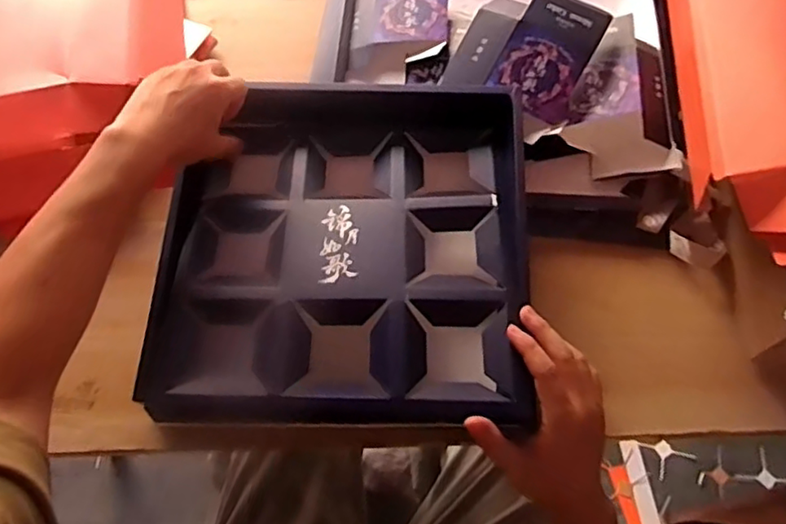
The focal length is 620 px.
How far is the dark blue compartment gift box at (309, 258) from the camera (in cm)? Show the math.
Edges: (155, 276), (529, 273)
Physical size ≈ 35.1 cm
Size in the image = √((529 - 155)² + (276 - 273)²) = 374 px
Distance from the camera = focal length × physical size / size in the image = 620 × 35.1 / 374 = 58.2 cm
